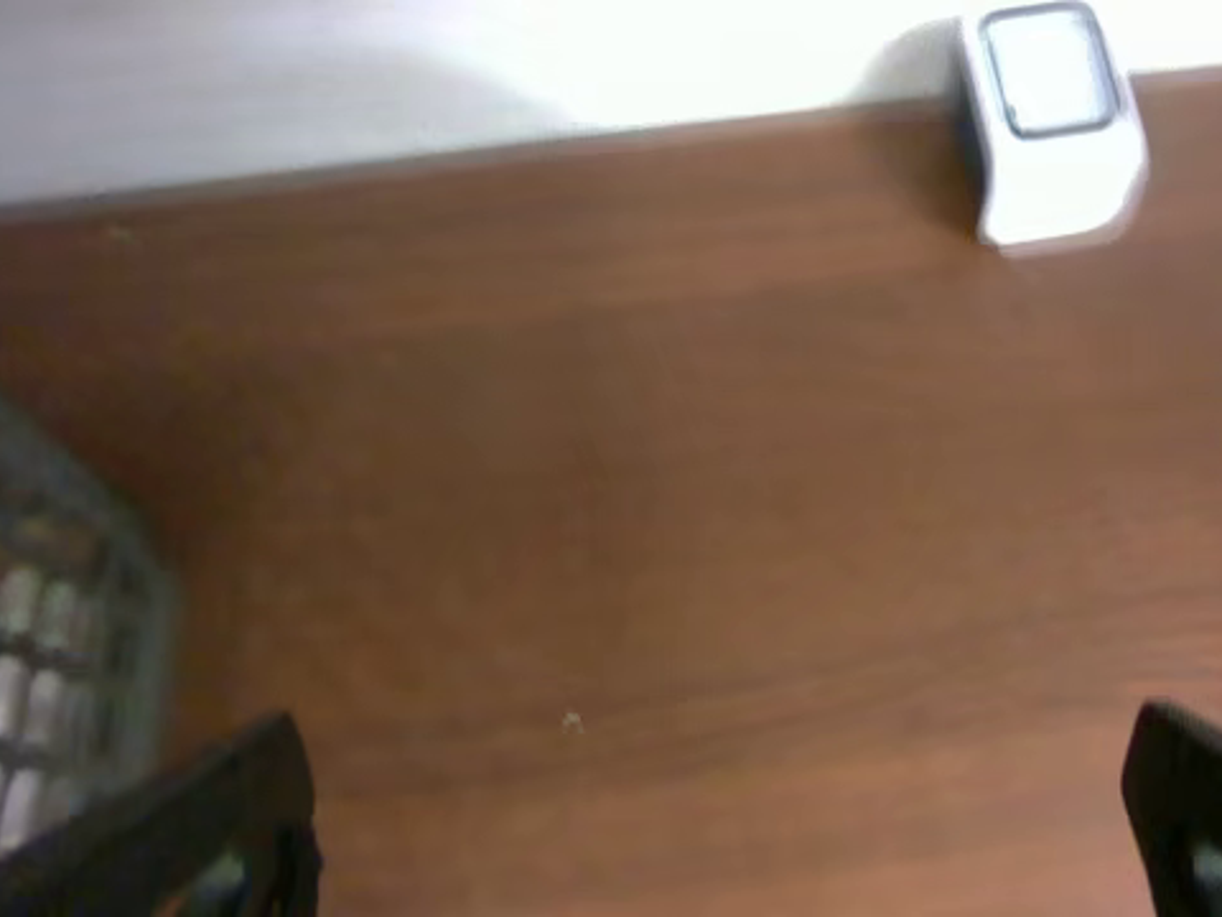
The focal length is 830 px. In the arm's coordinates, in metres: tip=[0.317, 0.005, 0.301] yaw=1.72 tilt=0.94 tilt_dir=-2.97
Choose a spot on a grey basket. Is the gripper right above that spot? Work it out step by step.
Grey basket: pixel (39, 584)
Spot straight below the gripper: (736, 856)
Error right in the picture ≈ -0.268 m
Error up in the picture ≈ 0.086 m
Picture right, in the arm's axes = (cos(yaw), sin(yaw)) = (cos(1.72), sin(1.72)) = (-0.149, 0.989)
Picture up, in the arm's axes = (-sin(yaw), cos(yaw)) = (-0.989, -0.149)
Move = error right * picture right + error up * picture up = -0.268 * (-0.149, 0.989) + 0.086 * (-0.989, -0.149) = (-0.045, -0.278) m
New position = tip + move = (0.317, 0.005) + (-0.045, -0.278) = (0.272, -0.273) m
Length of the move = sqrt((-0.045)^2 + (-0.278)^2) = 0.282 m
Lined up (within 0.02 m)? 0.282 >= 0.02, so no
